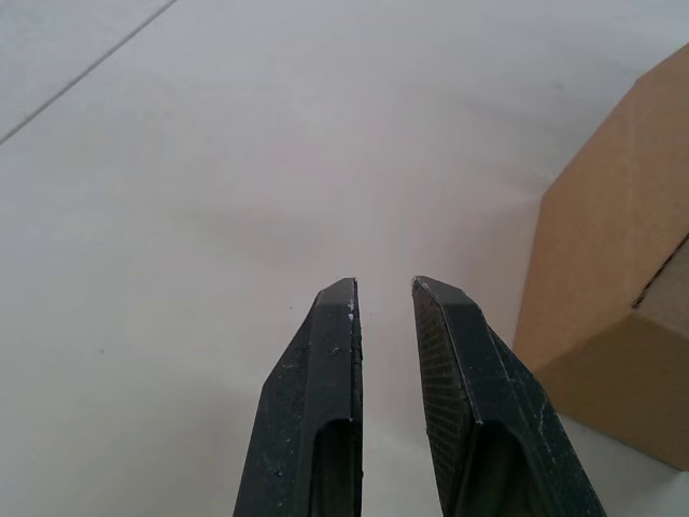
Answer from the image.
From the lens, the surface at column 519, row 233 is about 0.182 m away.
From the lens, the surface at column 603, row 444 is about 0.131 m away.
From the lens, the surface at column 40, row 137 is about 0.171 m away.
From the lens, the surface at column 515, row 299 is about 0.163 m away.
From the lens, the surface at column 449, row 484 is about 0.065 m away.
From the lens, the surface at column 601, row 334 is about 0.097 m away.
